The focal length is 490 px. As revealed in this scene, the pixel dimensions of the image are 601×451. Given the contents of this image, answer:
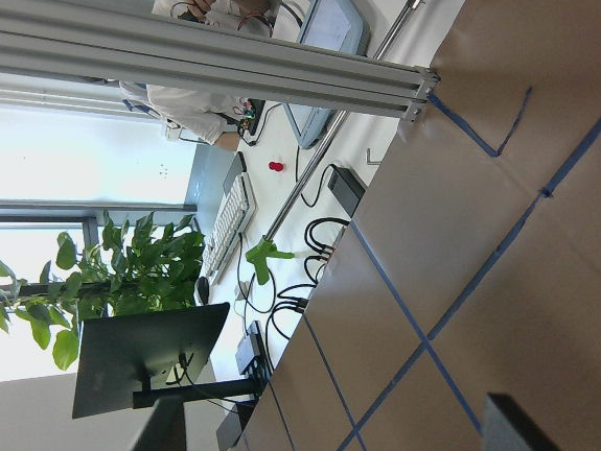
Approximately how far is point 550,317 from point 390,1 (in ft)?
1.921

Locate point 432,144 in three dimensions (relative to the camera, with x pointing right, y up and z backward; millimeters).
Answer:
(170, 105, -631)

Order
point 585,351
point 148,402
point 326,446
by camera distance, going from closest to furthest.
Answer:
point 585,351 → point 326,446 → point 148,402

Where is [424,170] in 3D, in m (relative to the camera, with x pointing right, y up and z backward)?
(0.164, 0.072, -0.643)

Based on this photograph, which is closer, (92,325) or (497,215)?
(497,215)

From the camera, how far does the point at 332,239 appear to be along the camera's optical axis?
36.84 inches

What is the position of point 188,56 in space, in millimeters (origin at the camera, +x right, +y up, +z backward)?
(-110, 166, -480)

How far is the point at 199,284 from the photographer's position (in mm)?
1701

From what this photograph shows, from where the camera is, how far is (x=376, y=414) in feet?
2.417

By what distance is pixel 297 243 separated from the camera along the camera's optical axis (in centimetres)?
109.9

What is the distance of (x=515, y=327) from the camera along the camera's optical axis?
0.521 metres

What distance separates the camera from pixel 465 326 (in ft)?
1.910

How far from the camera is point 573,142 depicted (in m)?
0.466

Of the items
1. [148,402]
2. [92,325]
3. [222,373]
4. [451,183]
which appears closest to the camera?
[451,183]

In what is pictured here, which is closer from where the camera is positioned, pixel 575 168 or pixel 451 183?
pixel 575 168

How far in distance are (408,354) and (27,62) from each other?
1.852 feet

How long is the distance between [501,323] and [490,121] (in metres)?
0.225

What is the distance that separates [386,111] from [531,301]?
28.3cm

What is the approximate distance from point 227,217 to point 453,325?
947mm

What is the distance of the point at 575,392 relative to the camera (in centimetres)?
46.2

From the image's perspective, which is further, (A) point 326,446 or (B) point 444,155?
(A) point 326,446

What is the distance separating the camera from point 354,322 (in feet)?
2.579

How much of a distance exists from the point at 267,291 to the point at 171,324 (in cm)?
26.6
